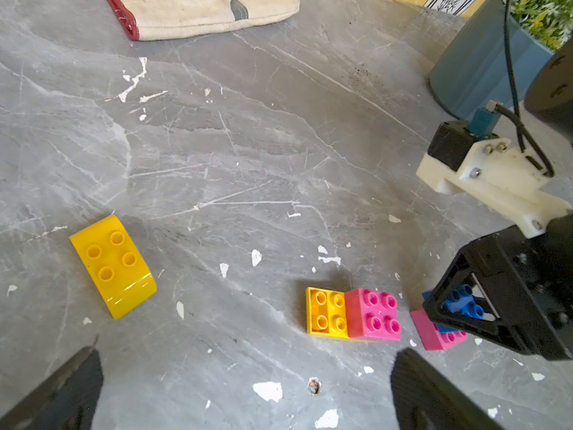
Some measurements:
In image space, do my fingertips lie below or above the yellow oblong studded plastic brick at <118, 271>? The fingertips appear below the yellow oblong studded plastic brick at <118, 271> in the picture.
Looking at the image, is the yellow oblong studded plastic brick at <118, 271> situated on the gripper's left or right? Left.
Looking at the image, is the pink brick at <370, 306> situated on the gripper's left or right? Right.
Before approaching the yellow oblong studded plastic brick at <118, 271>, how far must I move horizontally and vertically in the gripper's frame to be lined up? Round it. You'd move 8 cm to the left and 4 cm down.
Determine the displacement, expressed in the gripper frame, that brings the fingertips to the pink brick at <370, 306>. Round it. Measured from the fingertips in the end effector's frame, the pink brick at <370, 306> lies 9 cm to the right, 8 cm down and 10 cm forward.
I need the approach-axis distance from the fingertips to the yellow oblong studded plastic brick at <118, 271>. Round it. About 9 cm, forward only.
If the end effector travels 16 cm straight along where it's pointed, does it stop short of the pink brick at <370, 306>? No.
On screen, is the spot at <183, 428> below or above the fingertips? The spot at <183, 428> appears below the fingertips in the picture.
